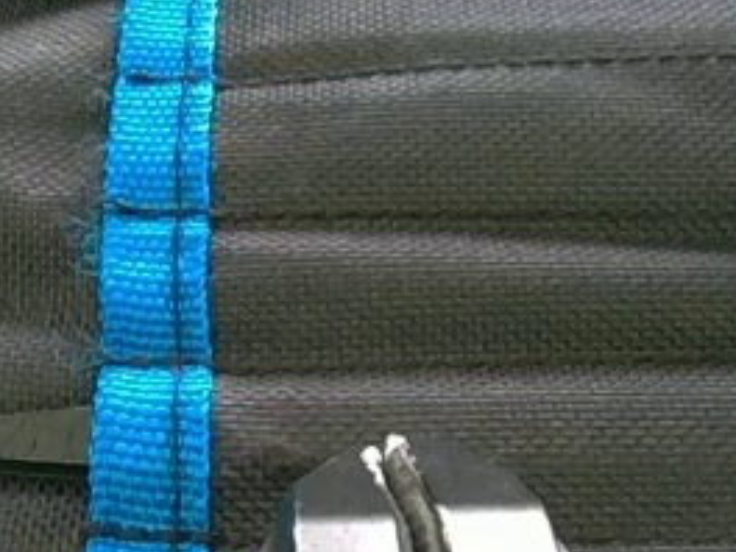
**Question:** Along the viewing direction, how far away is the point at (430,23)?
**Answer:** 0.139 meters

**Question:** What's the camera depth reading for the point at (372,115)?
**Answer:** 0.128 meters

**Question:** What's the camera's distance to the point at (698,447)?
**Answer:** 0.110 meters

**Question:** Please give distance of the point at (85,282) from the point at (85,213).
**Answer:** 0.009 meters

